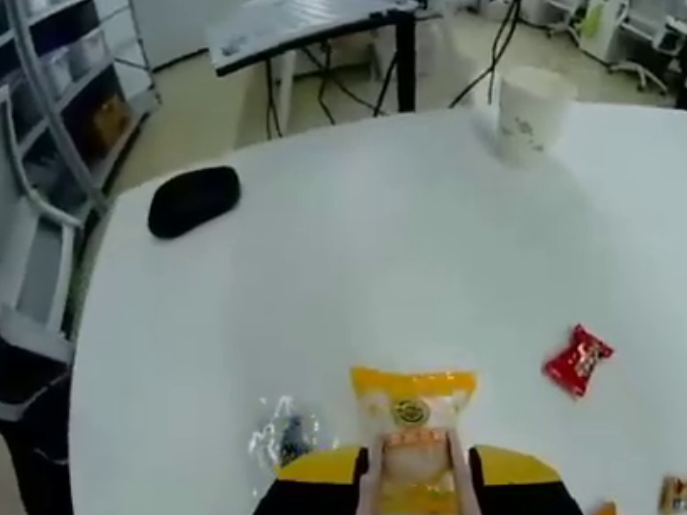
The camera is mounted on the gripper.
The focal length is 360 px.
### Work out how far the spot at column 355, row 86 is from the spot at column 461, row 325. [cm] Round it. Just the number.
230

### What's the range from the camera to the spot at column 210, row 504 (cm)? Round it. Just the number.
17

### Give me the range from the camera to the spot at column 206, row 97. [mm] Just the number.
2537

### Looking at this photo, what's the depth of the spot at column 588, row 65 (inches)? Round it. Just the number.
94

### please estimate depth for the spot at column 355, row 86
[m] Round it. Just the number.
2.19

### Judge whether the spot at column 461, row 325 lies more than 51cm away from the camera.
No.

